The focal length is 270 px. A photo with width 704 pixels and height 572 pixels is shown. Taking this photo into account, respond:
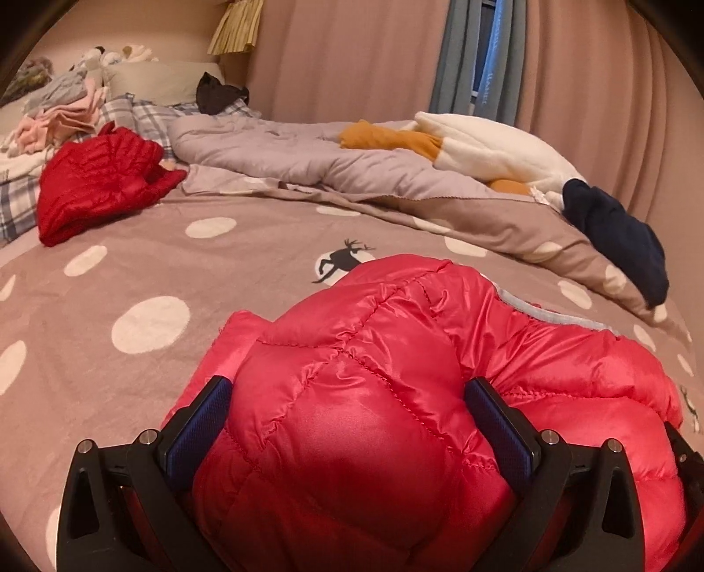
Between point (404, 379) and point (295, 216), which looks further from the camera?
point (295, 216)

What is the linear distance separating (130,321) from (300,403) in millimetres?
168

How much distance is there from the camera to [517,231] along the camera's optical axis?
32.5cm

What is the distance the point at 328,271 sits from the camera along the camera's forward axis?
246mm

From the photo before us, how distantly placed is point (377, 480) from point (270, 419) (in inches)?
1.56

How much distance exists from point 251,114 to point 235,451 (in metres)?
1.251

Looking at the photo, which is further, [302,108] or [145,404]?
[302,108]

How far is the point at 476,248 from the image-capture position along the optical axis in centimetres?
34.2

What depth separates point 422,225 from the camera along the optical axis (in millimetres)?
358

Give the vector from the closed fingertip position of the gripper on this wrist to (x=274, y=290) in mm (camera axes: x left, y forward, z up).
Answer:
(62, 81, 44)

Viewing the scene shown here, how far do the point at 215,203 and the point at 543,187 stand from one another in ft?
2.077

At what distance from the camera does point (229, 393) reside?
96 mm

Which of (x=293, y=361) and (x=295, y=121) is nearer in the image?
(x=293, y=361)

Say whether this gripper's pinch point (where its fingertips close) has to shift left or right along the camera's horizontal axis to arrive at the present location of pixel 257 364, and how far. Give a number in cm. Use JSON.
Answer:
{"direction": "left", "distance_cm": 3.8}

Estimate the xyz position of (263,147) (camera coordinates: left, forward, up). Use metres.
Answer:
(0.203, 0.526, 0.355)

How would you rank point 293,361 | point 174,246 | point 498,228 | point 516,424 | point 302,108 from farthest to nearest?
point 302,108 > point 498,228 > point 174,246 > point 293,361 > point 516,424

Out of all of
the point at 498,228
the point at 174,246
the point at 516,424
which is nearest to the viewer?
the point at 516,424

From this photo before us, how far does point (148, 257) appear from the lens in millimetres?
223

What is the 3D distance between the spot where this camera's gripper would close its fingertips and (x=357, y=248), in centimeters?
18.1

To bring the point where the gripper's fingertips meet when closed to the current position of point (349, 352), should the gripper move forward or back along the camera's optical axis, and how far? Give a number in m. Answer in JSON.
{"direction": "back", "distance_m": 0.038}

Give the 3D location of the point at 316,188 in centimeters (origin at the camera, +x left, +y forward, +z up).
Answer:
(6.4, 44.9, 20.2)

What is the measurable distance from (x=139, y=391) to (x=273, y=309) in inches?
4.42

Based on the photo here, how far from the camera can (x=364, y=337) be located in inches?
3.77

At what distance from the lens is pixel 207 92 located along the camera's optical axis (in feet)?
2.424

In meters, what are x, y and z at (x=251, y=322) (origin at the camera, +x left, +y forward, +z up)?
(0.051, 0.131, -0.010)

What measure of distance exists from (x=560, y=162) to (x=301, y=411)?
734 mm

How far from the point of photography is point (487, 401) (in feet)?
0.284
